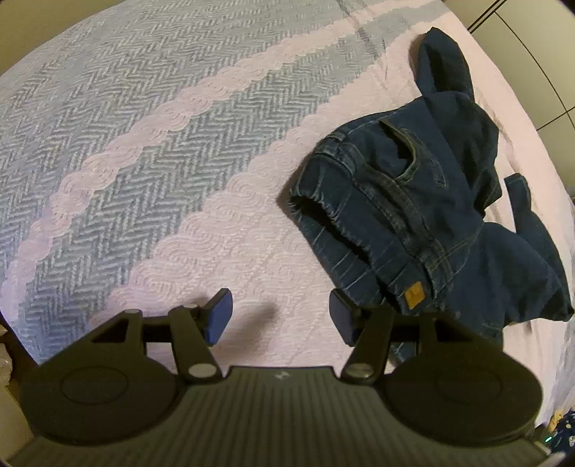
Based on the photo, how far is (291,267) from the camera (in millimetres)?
241

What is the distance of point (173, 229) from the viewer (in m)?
0.208

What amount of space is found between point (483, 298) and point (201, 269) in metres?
0.393

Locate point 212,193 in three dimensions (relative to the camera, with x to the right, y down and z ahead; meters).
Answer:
(-0.065, -0.043, 0.226)

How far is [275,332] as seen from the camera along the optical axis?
0.734ft

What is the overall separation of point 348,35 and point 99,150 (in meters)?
0.406

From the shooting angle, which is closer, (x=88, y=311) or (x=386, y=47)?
(x=88, y=311)

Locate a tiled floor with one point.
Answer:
(539, 54)

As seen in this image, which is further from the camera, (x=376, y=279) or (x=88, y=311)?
(x=376, y=279)

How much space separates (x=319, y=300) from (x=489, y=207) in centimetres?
39.3

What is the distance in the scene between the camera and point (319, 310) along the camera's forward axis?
242 mm

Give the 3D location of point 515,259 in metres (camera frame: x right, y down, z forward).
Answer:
(0.408, 0.031, 0.349)

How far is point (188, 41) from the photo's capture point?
0.778ft

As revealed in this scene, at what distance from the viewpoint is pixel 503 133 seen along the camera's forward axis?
489 mm

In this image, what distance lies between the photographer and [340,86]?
0.307 meters

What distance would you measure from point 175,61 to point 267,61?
111 mm

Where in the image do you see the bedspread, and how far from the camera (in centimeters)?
(180, 144), 21.9 centimeters

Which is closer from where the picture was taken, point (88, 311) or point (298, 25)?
point (88, 311)

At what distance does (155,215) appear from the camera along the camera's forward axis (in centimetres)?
20.4
